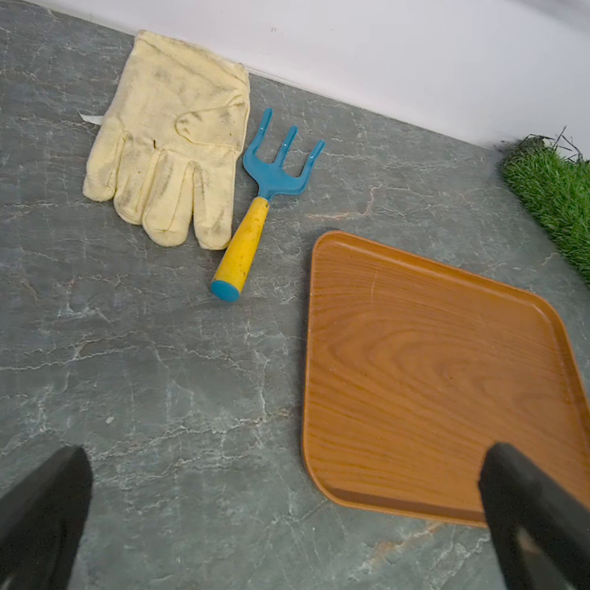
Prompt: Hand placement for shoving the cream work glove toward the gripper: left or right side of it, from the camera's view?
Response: Left.

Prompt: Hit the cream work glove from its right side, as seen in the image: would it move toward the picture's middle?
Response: No.

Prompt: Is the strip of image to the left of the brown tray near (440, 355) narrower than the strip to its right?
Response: No.

